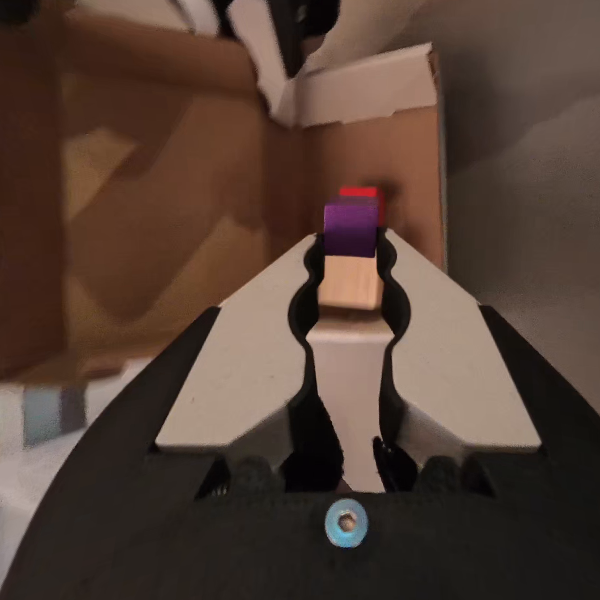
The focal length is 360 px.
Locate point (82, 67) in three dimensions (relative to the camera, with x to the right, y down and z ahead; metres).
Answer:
(-0.105, -0.118, 0.188)

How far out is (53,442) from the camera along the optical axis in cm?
42.4

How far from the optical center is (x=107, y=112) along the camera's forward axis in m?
0.199

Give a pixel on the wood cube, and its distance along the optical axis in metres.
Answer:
[350,282], 0.221 metres

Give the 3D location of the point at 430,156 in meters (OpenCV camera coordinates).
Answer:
(0.089, -0.097, 0.224)

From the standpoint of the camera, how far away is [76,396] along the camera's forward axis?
451mm

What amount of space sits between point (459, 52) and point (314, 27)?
9.7 centimetres

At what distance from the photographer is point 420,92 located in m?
0.204

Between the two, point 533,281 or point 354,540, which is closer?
point 354,540

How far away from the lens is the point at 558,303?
198 millimetres

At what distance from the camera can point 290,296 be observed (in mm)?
99

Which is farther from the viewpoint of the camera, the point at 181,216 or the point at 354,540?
the point at 181,216

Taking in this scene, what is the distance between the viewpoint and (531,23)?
18.3 centimetres

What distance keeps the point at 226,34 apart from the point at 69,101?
86 millimetres

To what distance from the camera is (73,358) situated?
191 mm

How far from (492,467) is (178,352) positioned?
0.067 metres

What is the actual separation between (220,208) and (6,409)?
47.8cm
